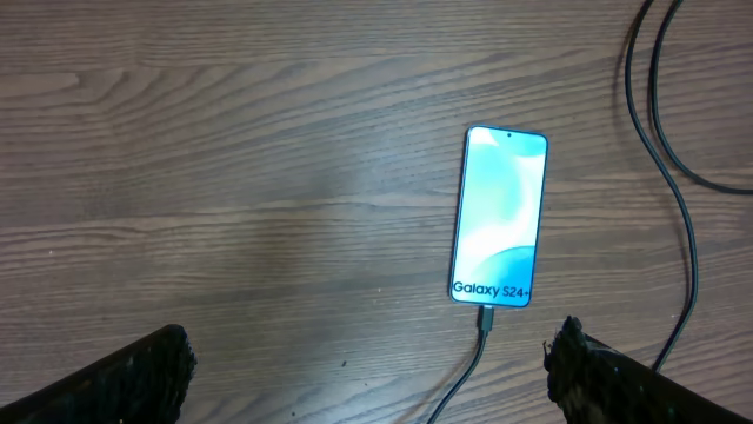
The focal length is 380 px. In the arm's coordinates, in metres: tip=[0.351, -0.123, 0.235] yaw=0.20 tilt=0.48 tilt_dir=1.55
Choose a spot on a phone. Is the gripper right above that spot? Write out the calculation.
Phone: at (506, 152)
Going straight down, the gripper lands at: (345, 255)
Offset right in the picture ≈ 0.142 m
Offset up in the picture ≈ 0.092 m
Picture right, in the arm's axes = (cos(yaw), sin(yaw)) = (cos(0.20), sin(0.20)) = (0.980, 0.199)
Picture up, in the arm's axes = (-sin(yaw), cos(yaw)) = (-0.199, 0.980)
Move = offset right × picture right + offset up × picture up = 0.142 × (0.980, 0.199) + 0.092 × (-0.199, 0.980) = (0.121, 0.118) m
Goal = tip + move = (0.351, -0.123) + (0.121, 0.118) = (0.472, -0.005) m
Distance to move = √(0.121² + 0.118²) = 0.169 m
Lined up (within 0.02 m)? 0.169 ≥ 0.02, so no
